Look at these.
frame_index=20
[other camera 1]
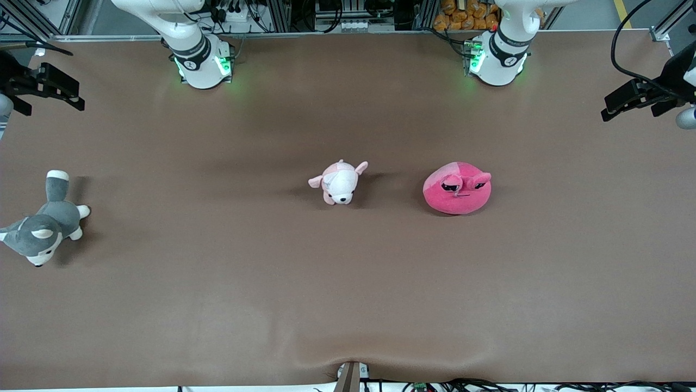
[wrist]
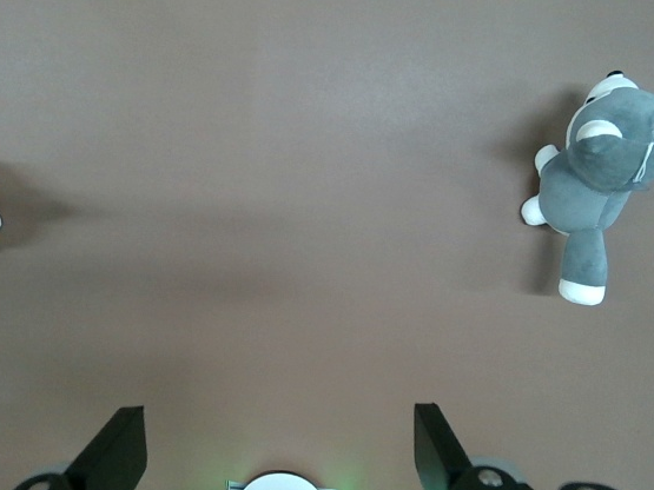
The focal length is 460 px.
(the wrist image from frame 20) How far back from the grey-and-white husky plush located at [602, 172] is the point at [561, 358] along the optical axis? Looks like 7.5 in.
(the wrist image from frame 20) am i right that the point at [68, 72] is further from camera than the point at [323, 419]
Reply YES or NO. NO
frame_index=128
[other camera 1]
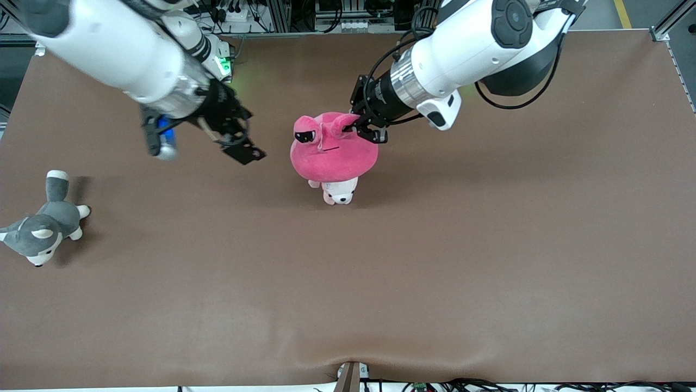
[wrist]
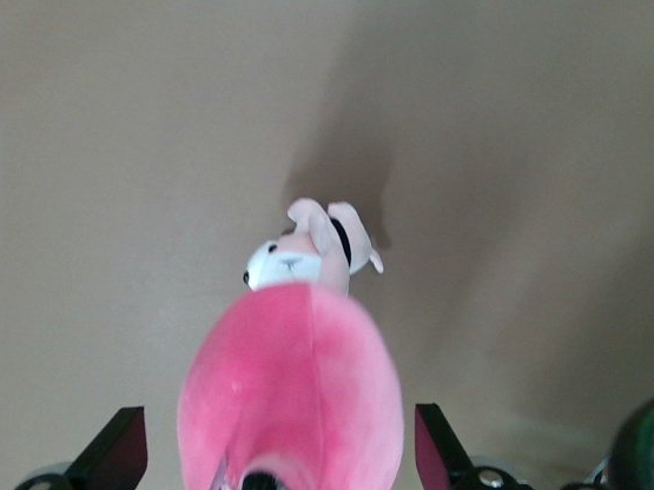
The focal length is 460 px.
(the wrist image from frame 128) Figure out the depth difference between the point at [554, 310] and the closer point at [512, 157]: Around 4.3 in deeper.
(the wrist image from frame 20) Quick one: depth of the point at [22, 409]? 27.7 in, roughly.
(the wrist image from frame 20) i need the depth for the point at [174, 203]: Around 25.2 in.
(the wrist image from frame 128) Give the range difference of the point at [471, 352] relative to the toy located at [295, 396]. Around 19.9 in deeper.
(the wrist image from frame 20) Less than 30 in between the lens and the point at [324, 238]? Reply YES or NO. YES
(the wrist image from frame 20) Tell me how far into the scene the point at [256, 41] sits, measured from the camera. It's 23.5 in away.
